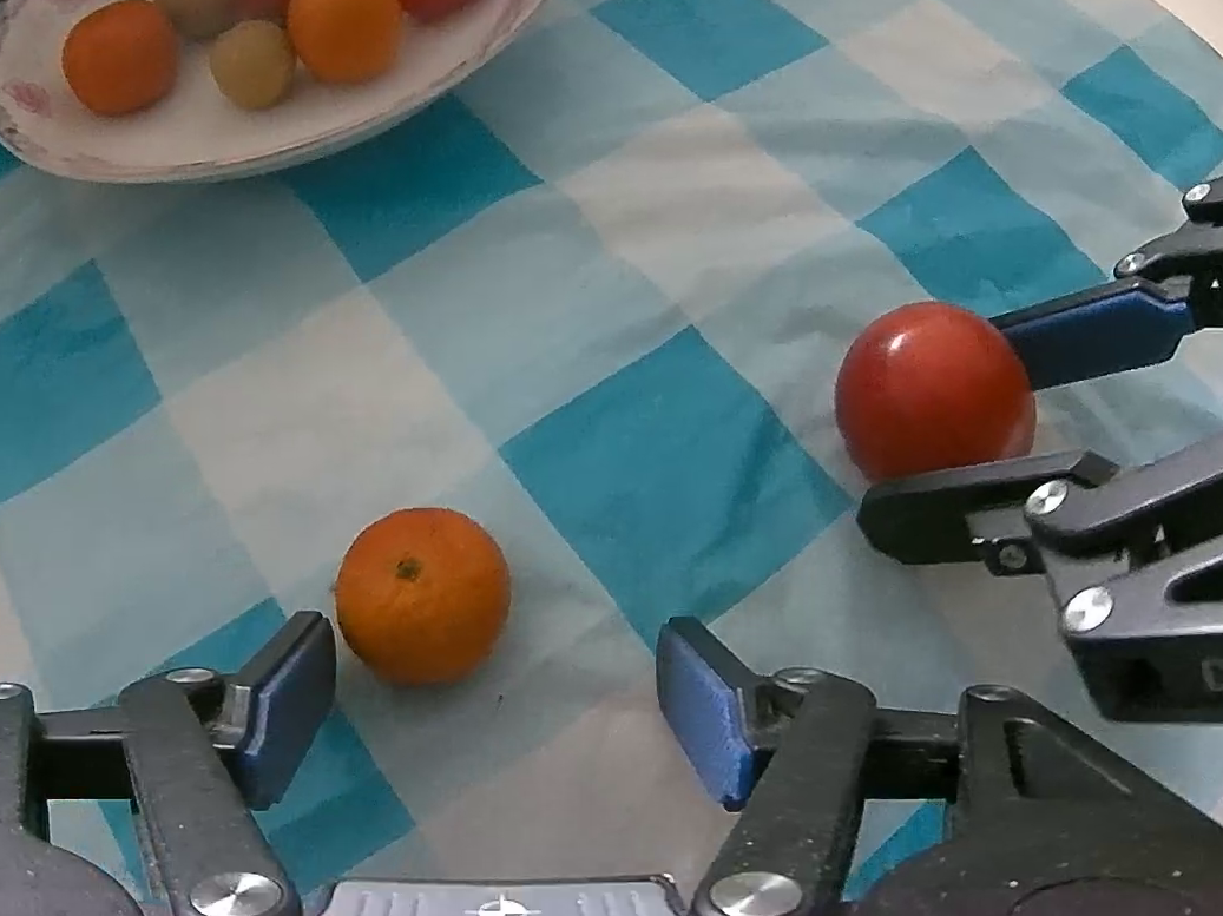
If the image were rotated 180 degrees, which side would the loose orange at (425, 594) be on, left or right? Right.
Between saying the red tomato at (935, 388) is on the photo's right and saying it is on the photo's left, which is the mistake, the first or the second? The second.
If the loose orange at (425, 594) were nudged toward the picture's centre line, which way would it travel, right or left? Right.
